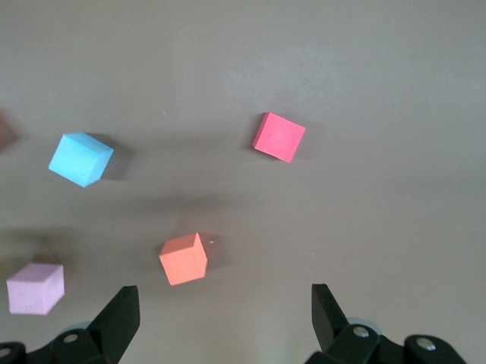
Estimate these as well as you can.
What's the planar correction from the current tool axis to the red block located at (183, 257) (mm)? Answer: You'd move 90 millimeters to the left and 104 millimeters down.
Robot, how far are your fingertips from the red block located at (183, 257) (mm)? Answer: 353 millimeters away.
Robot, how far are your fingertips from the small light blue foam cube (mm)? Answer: 387 millimeters away.
